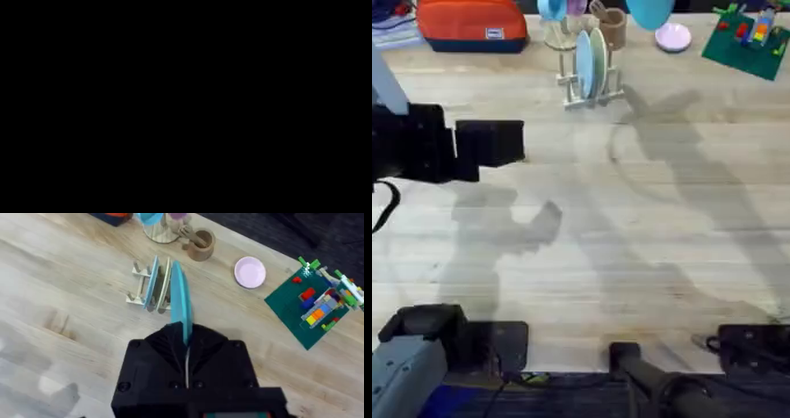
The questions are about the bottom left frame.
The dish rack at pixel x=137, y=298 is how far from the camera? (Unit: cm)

Roughly 47.1 cm.

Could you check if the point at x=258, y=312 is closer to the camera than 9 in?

Nope

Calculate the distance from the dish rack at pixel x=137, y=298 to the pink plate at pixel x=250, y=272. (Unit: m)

Roughly 0.280 m in a straight line.

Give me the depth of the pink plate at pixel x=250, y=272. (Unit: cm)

51.2 cm.

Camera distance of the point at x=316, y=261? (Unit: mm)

Looks like 530 mm.

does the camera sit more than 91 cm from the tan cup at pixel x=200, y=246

Nope

